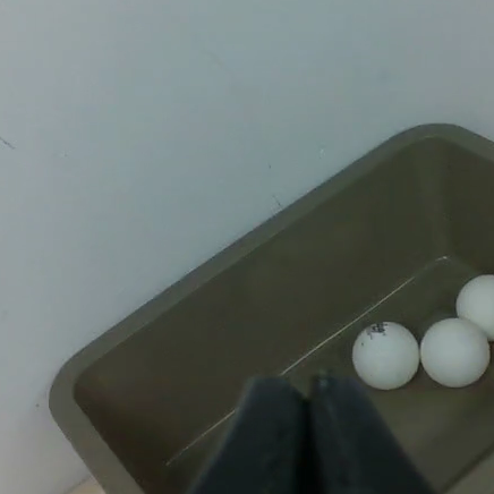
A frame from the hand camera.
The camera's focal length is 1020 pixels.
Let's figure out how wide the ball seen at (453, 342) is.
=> The span of the ball seen at (453, 342) from edge to edge is 1.5 inches.
